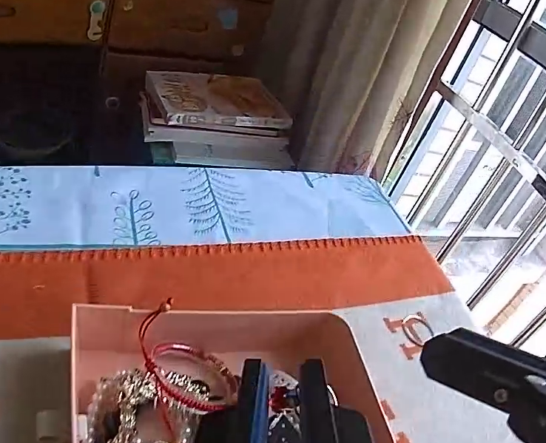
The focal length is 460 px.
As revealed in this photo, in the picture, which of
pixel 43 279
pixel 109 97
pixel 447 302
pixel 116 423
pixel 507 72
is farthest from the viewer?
pixel 109 97

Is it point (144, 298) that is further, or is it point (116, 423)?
point (144, 298)

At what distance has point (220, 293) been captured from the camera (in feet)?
1.141

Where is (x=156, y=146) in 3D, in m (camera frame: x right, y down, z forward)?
(-0.202, -0.131, 0.768)

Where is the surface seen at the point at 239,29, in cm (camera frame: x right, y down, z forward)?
(-7.8, -43.4, 96.7)

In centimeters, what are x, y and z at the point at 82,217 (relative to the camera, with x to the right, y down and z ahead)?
(-16.2, -0.5, 36.4)

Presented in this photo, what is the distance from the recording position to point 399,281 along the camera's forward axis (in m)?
0.422

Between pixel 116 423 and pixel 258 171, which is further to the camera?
pixel 258 171

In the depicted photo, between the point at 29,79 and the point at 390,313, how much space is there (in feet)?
3.078

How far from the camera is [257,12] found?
94.8 centimetres

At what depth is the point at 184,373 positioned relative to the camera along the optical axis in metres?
0.272

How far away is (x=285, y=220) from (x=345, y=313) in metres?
0.116

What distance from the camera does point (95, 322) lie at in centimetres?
25.4

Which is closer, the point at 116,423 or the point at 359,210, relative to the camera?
the point at 116,423

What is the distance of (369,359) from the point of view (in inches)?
13.43

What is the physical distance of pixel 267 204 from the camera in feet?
1.482

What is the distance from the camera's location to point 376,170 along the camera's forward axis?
2.414 ft

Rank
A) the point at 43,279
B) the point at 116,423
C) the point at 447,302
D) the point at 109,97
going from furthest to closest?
the point at 109,97, the point at 447,302, the point at 43,279, the point at 116,423

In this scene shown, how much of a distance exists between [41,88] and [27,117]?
0.084m

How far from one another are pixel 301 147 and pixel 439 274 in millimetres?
453

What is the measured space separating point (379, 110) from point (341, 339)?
469mm

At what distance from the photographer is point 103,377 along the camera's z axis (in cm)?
24.9

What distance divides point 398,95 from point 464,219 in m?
0.295
